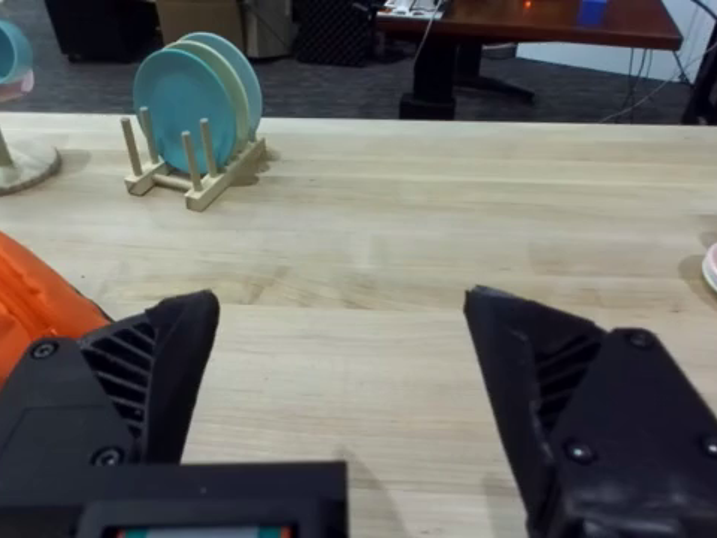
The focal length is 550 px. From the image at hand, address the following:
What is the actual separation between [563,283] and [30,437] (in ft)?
1.271

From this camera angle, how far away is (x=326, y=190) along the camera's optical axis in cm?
52.4

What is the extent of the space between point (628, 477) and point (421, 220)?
0.391 m

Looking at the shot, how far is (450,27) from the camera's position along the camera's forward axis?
1.262m

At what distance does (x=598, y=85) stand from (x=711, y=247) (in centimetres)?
273.1

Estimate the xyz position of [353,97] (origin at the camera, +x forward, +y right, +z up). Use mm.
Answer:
(2793, -29, 879)

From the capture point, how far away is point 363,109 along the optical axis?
268.7 centimetres

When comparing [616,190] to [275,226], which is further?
[616,190]

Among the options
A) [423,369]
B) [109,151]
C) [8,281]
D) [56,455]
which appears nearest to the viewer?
[56,455]

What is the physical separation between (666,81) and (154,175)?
3032mm

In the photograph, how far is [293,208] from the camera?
499 mm

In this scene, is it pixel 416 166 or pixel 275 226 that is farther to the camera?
pixel 416 166

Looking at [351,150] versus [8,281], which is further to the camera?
[351,150]

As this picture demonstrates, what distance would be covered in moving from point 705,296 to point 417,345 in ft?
0.734

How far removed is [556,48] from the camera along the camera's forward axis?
298.2 cm

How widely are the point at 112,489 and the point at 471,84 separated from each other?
9.572ft

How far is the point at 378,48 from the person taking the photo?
10.567ft

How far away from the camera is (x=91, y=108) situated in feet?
8.832

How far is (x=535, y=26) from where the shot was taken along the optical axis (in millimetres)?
1230

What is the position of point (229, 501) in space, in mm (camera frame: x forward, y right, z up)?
(95, -23, -40)

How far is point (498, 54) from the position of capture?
308.0cm

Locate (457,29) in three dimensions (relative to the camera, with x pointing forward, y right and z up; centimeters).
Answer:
(126.0, 22.8, 55.3)

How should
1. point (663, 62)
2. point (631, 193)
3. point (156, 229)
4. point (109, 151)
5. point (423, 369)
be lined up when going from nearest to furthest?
point (423, 369) < point (156, 229) < point (631, 193) < point (109, 151) < point (663, 62)
